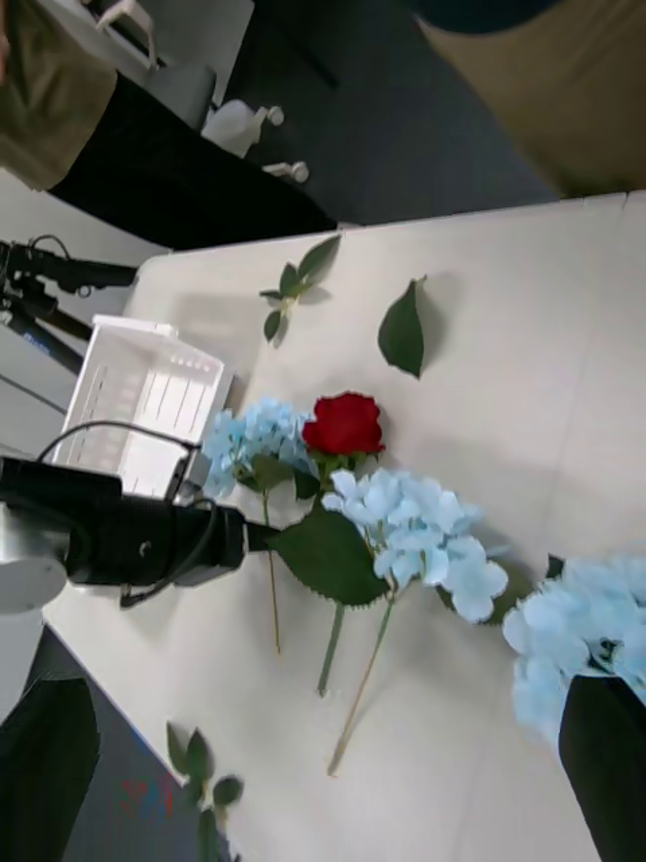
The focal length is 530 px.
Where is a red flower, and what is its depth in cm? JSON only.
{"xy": [349, 423], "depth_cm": 52.9}
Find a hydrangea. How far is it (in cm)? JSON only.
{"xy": [404, 528], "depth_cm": 40.2}
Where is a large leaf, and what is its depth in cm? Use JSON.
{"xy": [323, 552], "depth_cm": 42.5}
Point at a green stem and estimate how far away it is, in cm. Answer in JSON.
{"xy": [343, 741], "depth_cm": 51.2}
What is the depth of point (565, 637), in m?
0.319
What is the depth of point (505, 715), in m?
0.419
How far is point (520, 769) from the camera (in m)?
0.404
